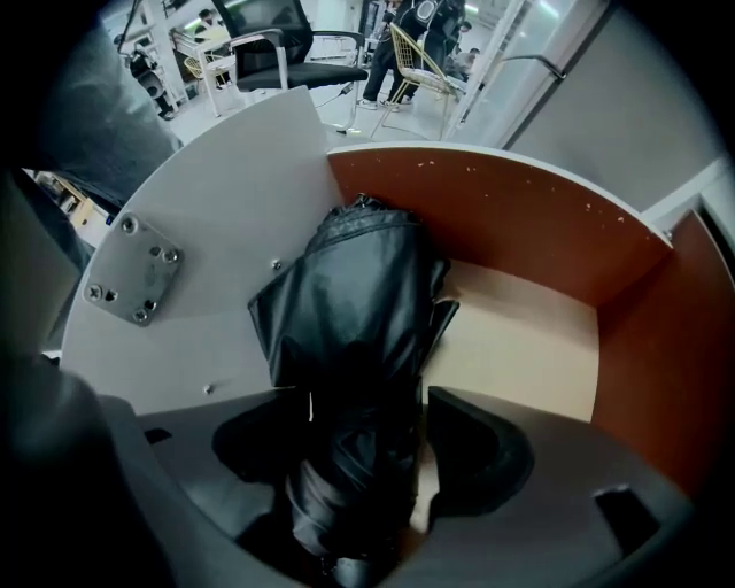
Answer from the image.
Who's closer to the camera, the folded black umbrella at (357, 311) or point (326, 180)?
folded black umbrella at (357, 311)

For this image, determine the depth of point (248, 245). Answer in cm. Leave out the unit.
9

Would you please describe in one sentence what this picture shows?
A wide-angle view from a gripper shows a folded black umbrella between its fingers, in front of grey and reddish-brown panels, with chairs and people in a bright room beyond.

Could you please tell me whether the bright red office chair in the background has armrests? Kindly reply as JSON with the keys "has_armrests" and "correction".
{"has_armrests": true, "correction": "The office chair in the background is black, not bright red."}

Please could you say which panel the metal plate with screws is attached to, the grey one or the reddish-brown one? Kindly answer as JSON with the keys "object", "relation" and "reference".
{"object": "metal plate with screws", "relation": "on", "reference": "grey panel"}

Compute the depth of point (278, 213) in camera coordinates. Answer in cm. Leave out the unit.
10

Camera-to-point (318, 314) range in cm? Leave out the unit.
9

